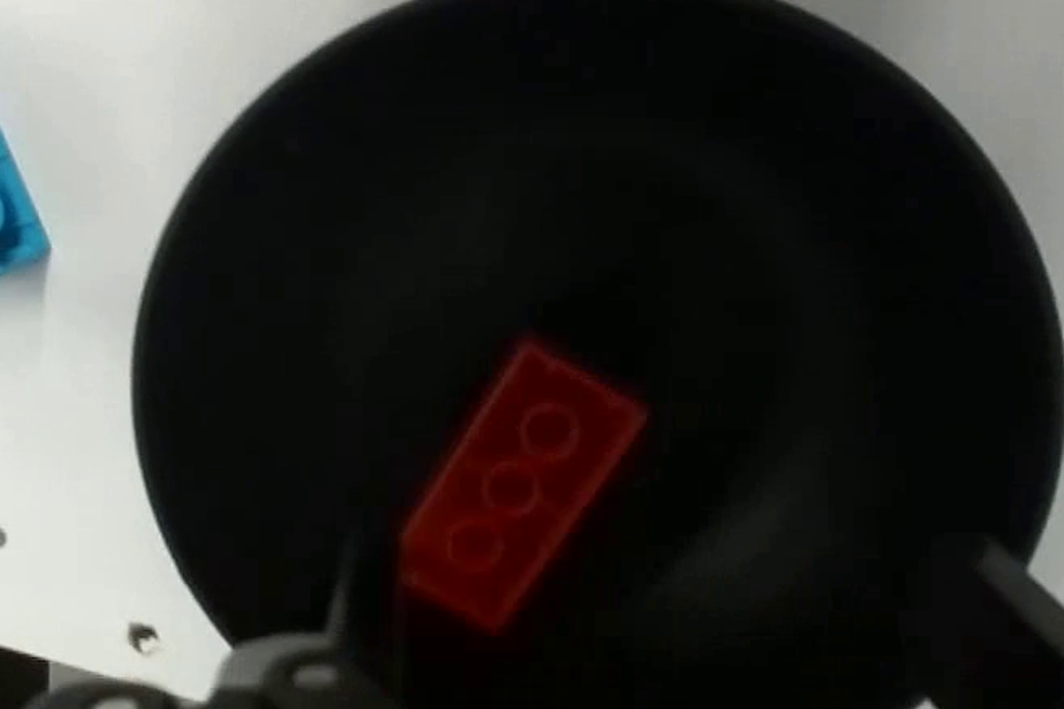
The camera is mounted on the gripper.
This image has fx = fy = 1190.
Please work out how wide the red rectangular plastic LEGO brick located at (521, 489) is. 3.2 cm
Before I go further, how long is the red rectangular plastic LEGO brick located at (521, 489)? 6.4 cm
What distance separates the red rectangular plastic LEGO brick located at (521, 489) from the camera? 26.0 cm
